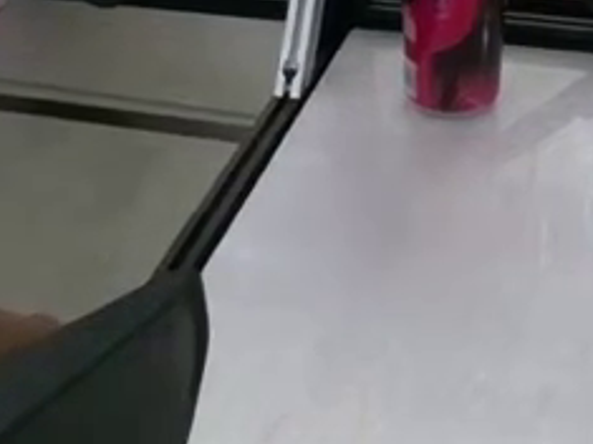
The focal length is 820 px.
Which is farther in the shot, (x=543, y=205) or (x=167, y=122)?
(x=167, y=122)

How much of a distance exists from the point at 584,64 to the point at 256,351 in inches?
13.20

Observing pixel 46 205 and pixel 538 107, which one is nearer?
pixel 538 107

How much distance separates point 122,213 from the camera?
1791 mm

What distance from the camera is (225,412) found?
38.1cm

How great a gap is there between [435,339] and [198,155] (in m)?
1.55

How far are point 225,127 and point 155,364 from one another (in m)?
1.93

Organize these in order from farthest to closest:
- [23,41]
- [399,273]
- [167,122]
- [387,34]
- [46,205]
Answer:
[23,41], [167,122], [46,205], [387,34], [399,273]

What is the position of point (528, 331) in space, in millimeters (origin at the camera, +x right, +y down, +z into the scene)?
(114, 54, 395)

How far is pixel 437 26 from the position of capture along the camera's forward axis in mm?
496

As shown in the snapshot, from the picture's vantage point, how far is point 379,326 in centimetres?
40.9

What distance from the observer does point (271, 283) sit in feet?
1.44

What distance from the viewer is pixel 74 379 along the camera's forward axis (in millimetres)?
78

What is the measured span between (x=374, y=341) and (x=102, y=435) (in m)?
0.33

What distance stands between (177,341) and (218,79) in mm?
2113

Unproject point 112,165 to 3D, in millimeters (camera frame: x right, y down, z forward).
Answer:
(-407, -131, 1930)

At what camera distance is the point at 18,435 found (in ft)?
0.23

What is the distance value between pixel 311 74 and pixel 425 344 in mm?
259

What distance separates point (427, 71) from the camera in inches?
20.46

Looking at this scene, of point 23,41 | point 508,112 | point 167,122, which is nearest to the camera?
point 508,112

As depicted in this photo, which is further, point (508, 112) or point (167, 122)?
point (167, 122)

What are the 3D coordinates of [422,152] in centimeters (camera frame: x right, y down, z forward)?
(8.0, -4.4, 51.3)

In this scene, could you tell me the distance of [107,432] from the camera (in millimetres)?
84
